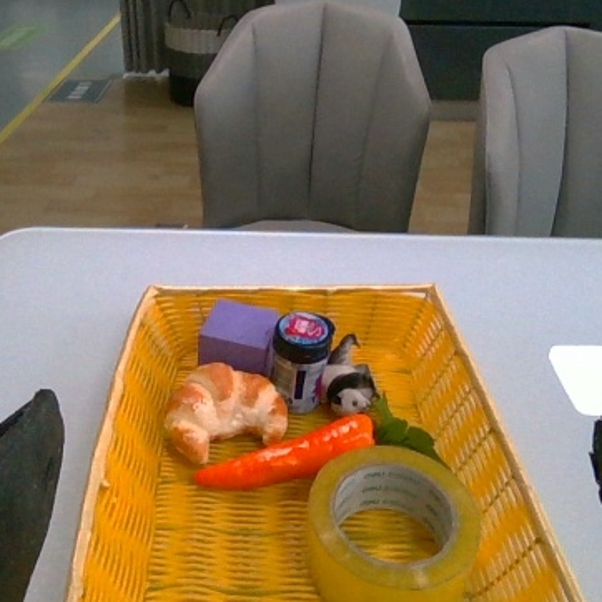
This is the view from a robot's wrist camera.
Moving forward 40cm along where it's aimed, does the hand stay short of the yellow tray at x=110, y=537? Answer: nope
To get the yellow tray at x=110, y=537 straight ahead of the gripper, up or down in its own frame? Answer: down
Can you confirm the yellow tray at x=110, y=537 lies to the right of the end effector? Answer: nope
